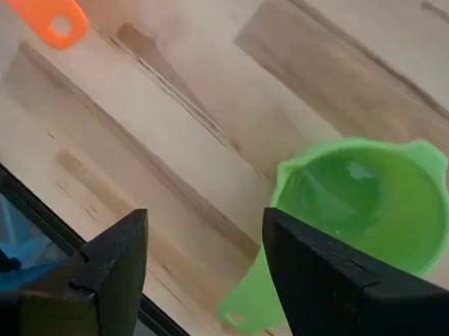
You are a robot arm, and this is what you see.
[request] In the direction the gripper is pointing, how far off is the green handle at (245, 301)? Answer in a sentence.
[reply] Depth-wise, along the approach, the green handle at (245, 301) lies in front of the fingers by 0.054 metres.
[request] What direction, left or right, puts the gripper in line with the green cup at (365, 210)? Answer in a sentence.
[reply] From the hand's current position, the green cup at (365, 210) is to the right.
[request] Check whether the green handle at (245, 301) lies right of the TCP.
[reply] yes
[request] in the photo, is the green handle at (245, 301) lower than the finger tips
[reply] Yes.
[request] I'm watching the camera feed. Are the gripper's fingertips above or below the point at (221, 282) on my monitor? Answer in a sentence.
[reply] The gripper's fingertips appear above the point at (221, 282) in the photo.
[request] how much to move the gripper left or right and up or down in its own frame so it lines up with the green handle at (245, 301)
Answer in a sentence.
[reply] In the end effector's frame, pointing the fingers straight at the green handle at (245, 301) calls for a shift of 0.028 metres to the right and 0.085 metres down.
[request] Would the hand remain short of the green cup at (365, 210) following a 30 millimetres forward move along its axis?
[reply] yes
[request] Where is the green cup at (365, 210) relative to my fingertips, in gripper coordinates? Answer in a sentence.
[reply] The TCP reaches the green cup at (365, 210) after a tool-frame translation of 0.103 metres to the right, 0.041 metres down and 0.082 metres forward.
